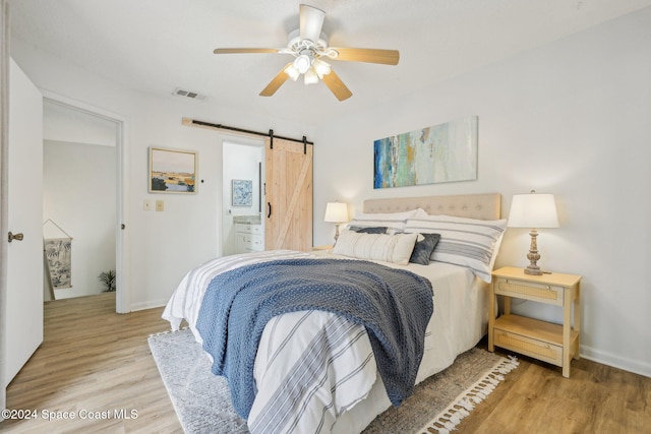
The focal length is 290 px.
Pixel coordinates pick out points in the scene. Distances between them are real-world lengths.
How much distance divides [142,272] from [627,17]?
4.81 m

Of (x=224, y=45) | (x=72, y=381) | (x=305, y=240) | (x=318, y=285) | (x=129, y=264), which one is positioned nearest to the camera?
(x=318, y=285)

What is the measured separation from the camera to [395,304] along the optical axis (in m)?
1.46

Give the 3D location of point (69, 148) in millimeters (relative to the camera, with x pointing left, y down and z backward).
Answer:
(4211, -1122, -4727)

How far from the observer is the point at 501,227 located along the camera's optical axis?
239 cm

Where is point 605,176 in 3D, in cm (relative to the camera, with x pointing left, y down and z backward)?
(-204, -30, -209)

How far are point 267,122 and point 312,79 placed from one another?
210cm

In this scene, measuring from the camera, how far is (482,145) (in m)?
2.73

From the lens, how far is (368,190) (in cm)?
382

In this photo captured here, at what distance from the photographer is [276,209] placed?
4277 mm

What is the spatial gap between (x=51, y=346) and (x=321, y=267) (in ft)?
7.68

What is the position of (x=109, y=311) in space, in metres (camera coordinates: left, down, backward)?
(2.38, 1.04, -3.16)

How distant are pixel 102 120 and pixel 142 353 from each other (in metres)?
2.41

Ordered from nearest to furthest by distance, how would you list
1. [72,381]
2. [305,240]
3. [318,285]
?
[318,285] → [72,381] → [305,240]

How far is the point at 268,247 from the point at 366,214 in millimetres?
1611

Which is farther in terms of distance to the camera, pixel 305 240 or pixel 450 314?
pixel 305 240

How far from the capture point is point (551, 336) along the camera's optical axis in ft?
6.67

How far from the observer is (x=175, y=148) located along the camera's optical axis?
11.4ft

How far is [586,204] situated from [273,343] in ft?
8.14

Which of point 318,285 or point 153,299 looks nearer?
point 318,285

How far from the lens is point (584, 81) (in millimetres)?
2184

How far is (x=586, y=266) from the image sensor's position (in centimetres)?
218

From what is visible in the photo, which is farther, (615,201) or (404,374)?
(615,201)
